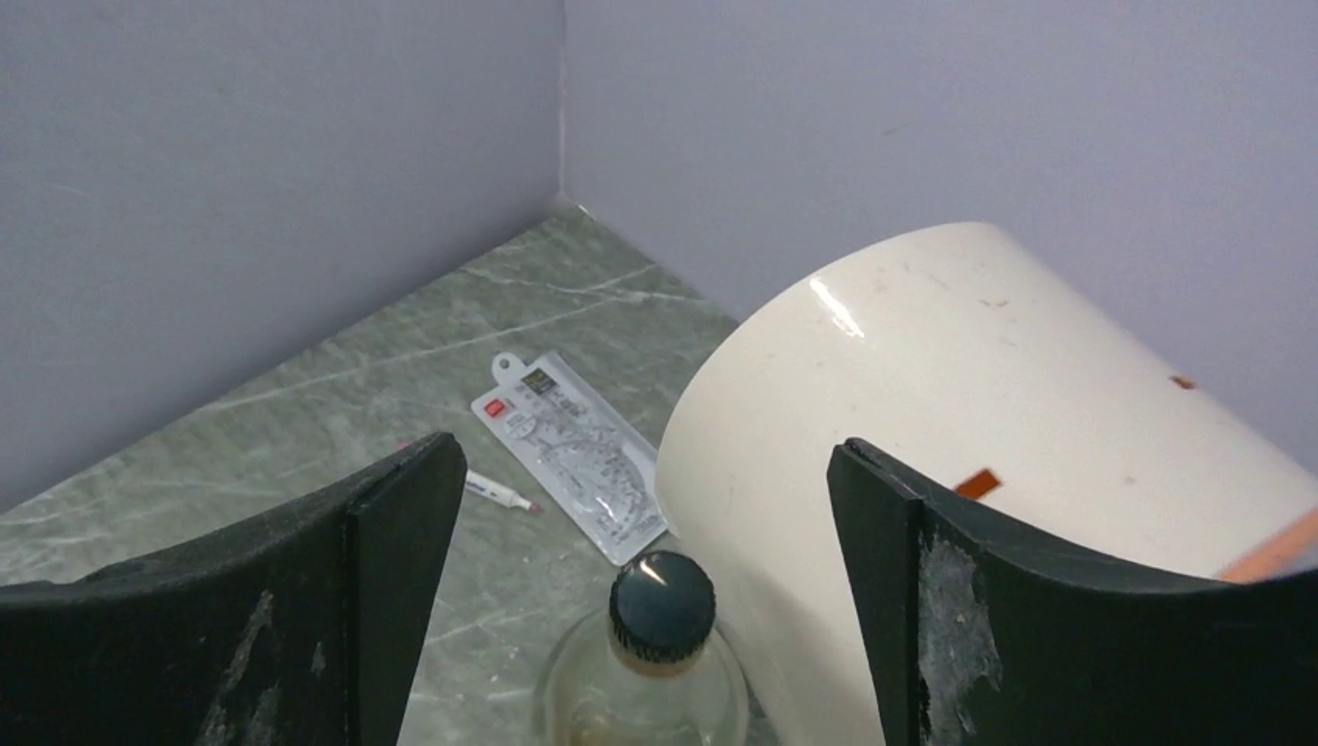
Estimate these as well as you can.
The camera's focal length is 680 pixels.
Query: Width of the dark cap near (x=661, y=603) please. [cm]
Result: 2.8
Query: Depth to the dark cap near (x=661, y=603), please. [cm]
Result: 17.6
